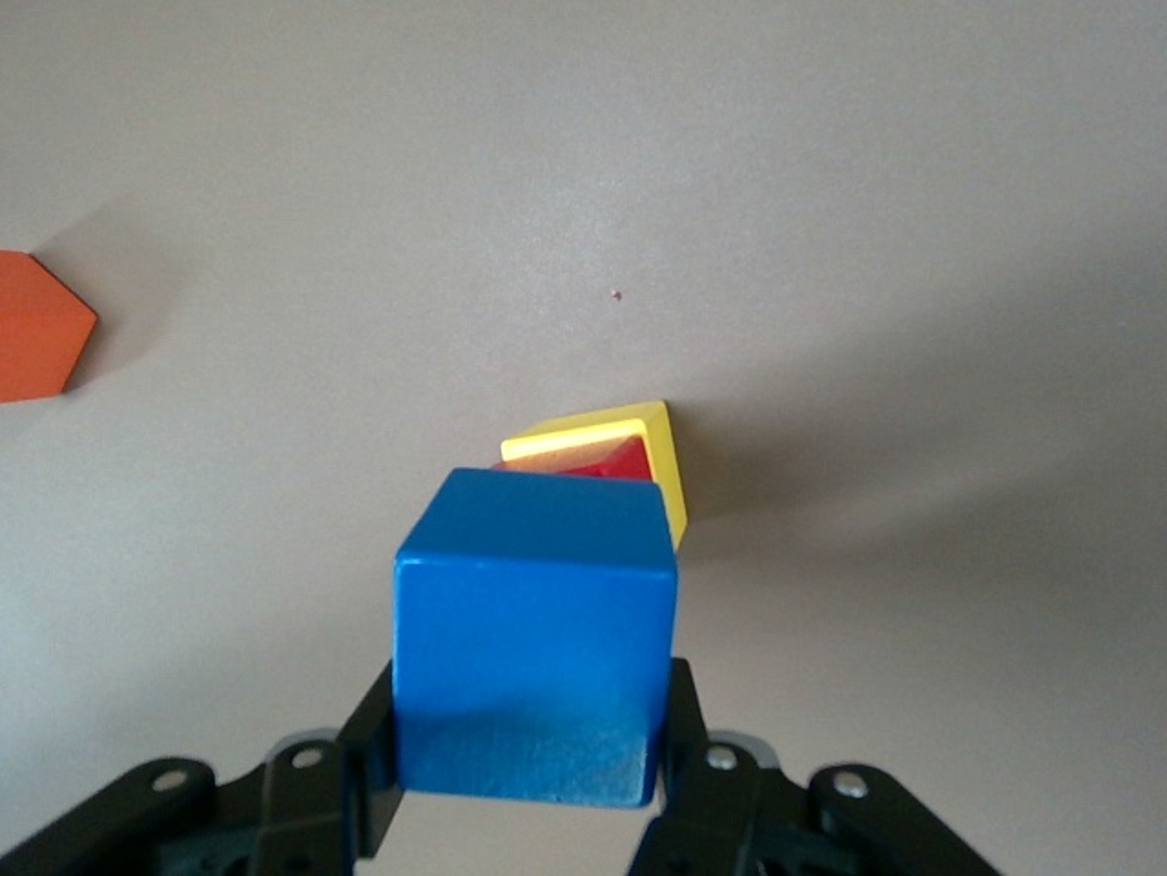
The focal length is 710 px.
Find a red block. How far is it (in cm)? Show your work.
Pixel: (46, 323)
Opposite edges: (48, 272), (48, 395)
Size in the image = 395 − 272 = 123 px
True size ≈ 5.6 cm
Distance = focal length × true size ÷ size in the image = 710 × 5.6 ÷ 123 = 32.3 cm
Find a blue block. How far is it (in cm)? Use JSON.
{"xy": [537, 594], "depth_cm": 12.6}
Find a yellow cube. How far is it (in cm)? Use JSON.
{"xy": [646, 420], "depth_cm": 22.6}
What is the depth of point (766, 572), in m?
0.270
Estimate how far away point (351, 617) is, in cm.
32.2
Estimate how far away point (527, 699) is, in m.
0.129
